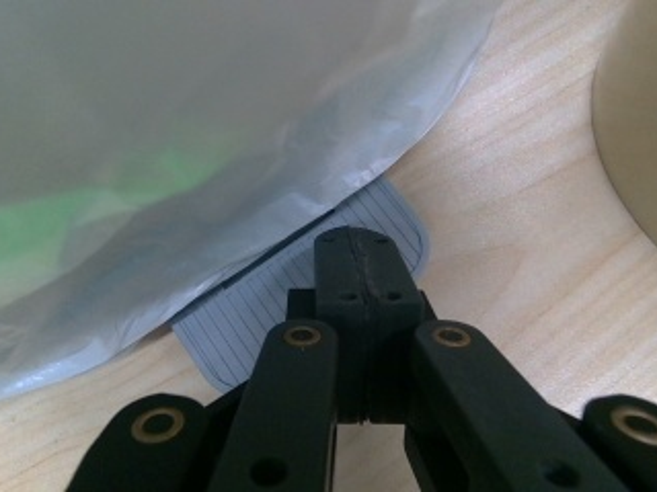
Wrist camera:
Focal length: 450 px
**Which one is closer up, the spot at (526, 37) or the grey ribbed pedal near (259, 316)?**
That would be the grey ribbed pedal near (259, 316).

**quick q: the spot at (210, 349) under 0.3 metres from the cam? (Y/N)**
Y.

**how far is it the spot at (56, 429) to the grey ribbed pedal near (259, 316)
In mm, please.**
It's about 64 millimetres.

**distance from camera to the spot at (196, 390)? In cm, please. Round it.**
12 centimetres, roughly.

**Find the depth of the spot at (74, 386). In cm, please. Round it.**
12 centimetres from the camera.

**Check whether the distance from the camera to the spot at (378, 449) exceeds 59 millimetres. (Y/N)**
Y.

